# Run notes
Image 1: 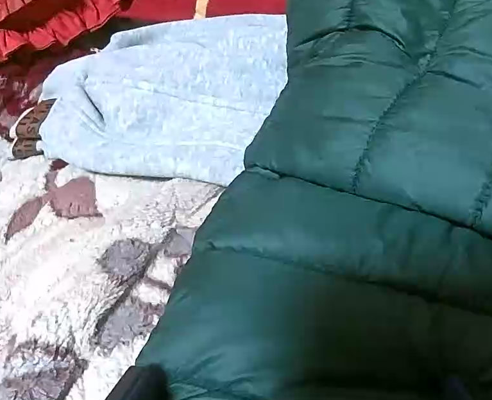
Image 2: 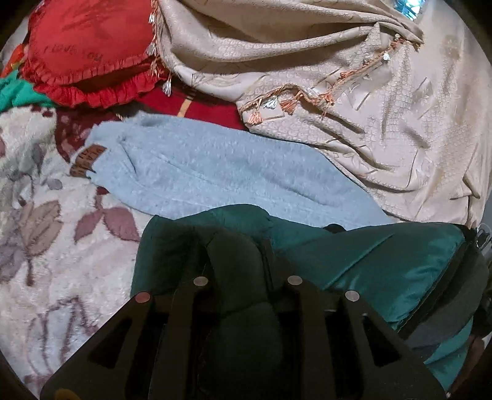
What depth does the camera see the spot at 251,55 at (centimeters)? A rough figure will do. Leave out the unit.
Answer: 24
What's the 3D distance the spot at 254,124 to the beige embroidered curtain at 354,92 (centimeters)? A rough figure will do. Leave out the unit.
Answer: 22
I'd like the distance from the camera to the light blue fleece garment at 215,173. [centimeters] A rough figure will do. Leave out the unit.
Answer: 22
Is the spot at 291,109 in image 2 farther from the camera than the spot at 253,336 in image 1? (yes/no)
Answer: yes
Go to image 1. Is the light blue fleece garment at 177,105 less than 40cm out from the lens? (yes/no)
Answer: yes
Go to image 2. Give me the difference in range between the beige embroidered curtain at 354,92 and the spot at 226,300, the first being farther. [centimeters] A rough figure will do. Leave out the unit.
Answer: 20
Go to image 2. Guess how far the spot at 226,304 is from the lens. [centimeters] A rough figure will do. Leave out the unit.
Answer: 7
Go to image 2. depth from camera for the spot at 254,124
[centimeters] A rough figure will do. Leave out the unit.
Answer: 27
